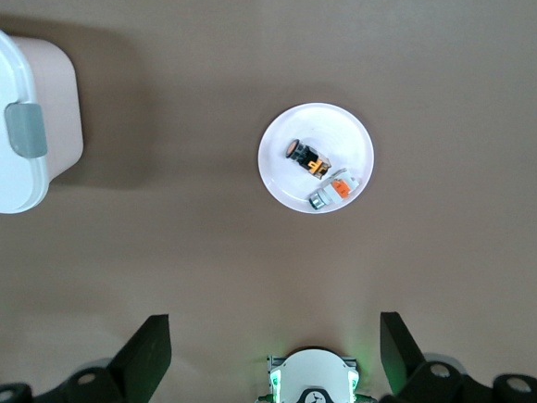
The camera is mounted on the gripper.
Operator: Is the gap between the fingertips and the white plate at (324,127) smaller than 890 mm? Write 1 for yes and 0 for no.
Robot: 1
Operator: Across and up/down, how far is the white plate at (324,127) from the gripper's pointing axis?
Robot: right by 56 mm, up by 110 mm
